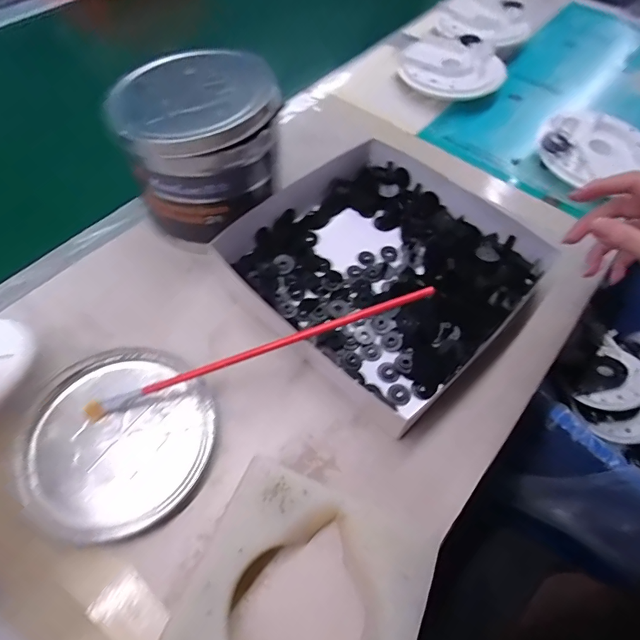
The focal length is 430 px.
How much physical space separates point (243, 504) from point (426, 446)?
0.432 ft

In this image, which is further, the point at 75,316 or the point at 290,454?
the point at 75,316

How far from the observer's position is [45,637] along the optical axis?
9.26 inches

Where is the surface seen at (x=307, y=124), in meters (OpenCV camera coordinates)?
(-0.014, -0.226, 0.510)

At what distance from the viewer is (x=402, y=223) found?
1.353 ft

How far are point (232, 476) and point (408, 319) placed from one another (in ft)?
0.585

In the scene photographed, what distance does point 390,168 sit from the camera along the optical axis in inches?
16.64

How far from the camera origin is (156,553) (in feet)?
0.852

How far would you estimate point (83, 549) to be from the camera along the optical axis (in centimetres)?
25.8

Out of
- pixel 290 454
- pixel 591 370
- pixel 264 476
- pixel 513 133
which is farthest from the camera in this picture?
pixel 591 370

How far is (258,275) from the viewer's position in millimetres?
368

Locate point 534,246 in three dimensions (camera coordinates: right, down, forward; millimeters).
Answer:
(180, -61, 364)

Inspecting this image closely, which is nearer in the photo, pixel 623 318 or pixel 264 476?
pixel 264 476

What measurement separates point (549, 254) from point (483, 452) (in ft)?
0.567

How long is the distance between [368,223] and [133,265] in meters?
0.216

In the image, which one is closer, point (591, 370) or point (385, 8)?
point (591, 370)

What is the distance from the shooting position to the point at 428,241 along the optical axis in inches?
15.74

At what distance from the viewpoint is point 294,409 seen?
1.023 ft

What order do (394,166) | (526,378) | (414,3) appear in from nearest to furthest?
(526,378) < (394,166) < (414,3)

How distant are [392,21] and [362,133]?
3.373 ft

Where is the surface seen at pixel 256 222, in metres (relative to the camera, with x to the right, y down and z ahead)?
(-0.055, -0.085, 0.380)

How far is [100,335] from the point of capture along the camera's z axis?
0.340 meters

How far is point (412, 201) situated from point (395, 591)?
0.320 m
